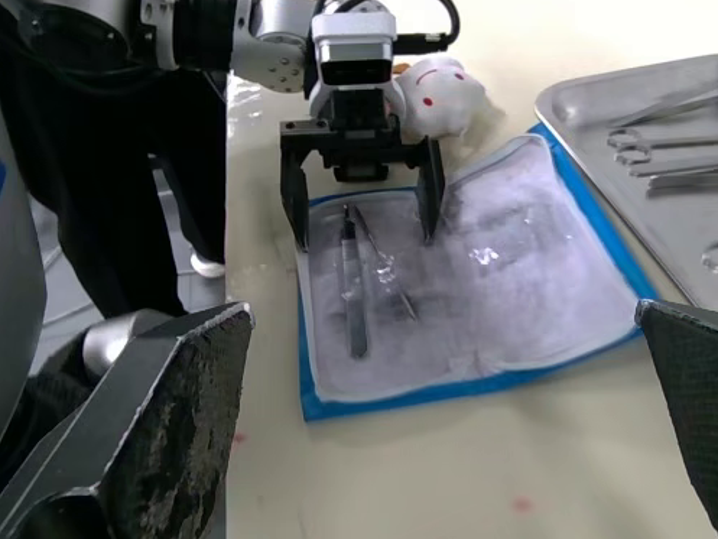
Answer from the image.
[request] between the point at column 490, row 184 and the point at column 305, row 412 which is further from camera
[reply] the point at column 490, row 184
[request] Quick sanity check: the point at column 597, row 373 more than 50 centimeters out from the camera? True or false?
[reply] false
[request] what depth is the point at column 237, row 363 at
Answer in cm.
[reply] 9.3 centimeters
